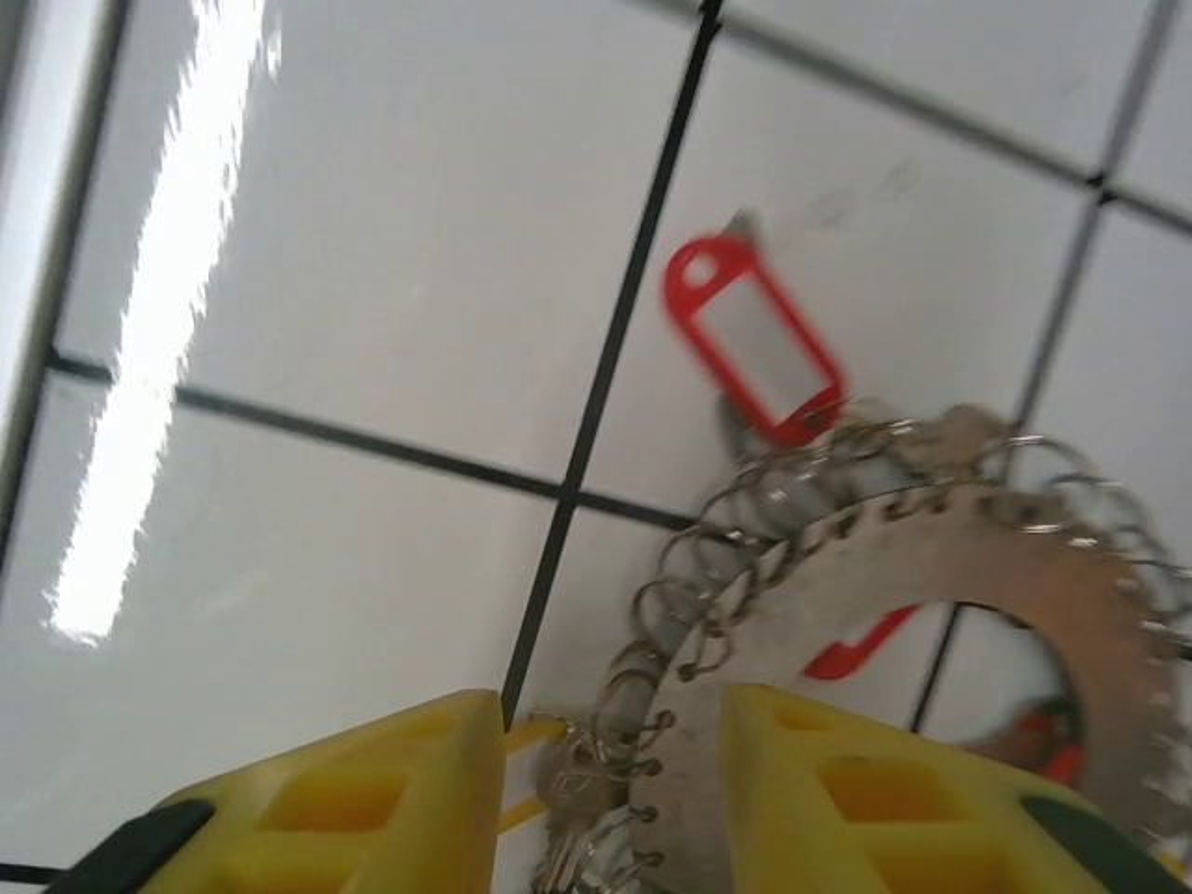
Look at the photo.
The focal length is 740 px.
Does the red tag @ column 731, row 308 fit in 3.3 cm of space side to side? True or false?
True

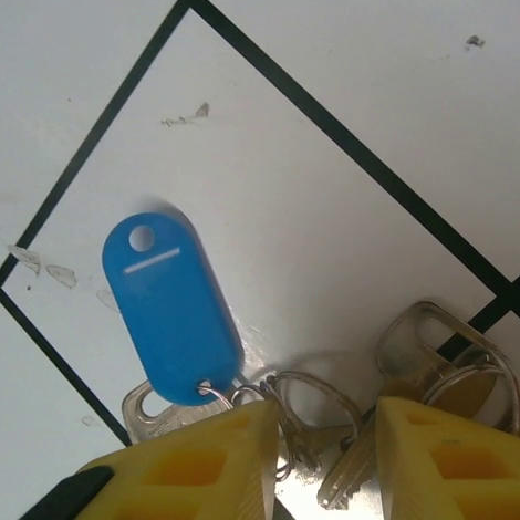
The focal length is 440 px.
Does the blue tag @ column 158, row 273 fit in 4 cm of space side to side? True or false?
True

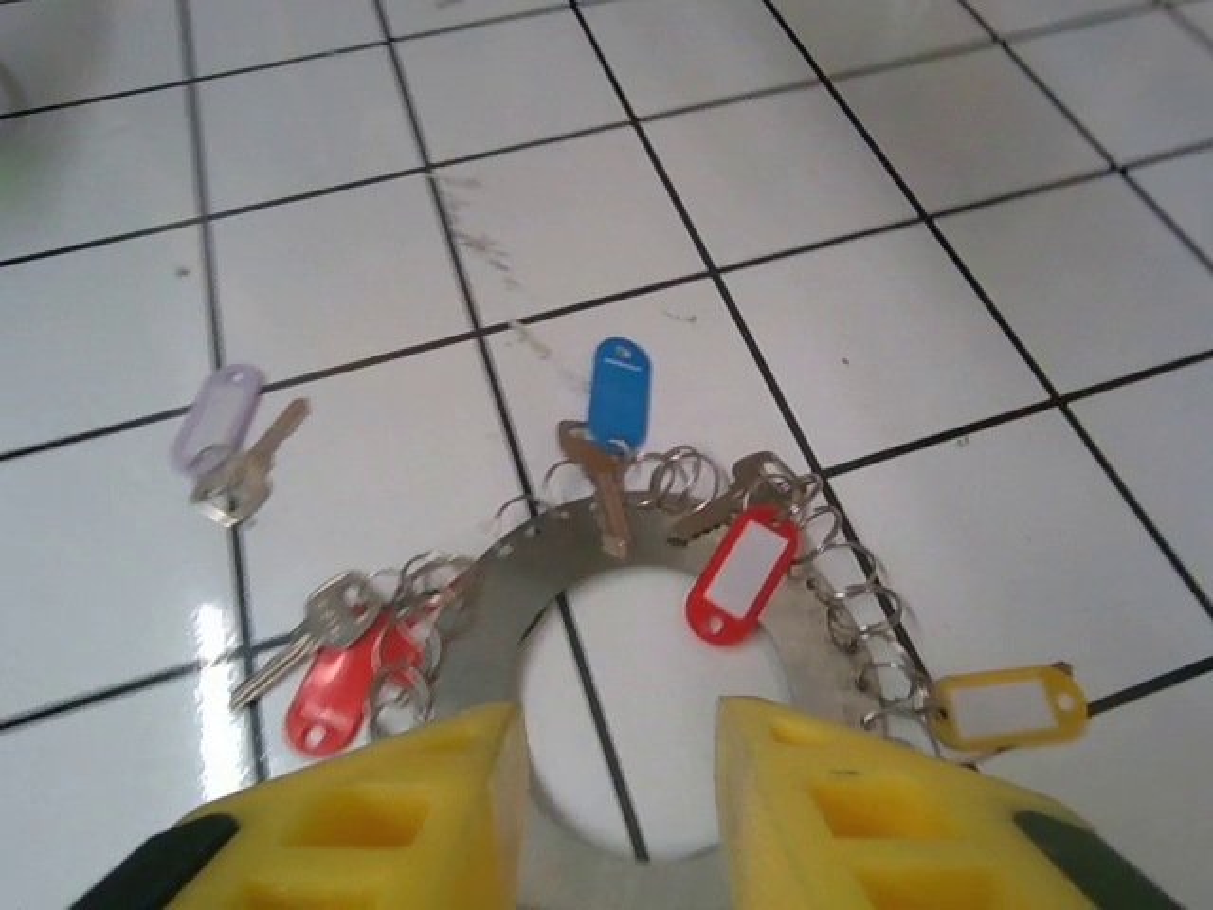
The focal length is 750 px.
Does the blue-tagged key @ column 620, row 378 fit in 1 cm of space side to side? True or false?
False

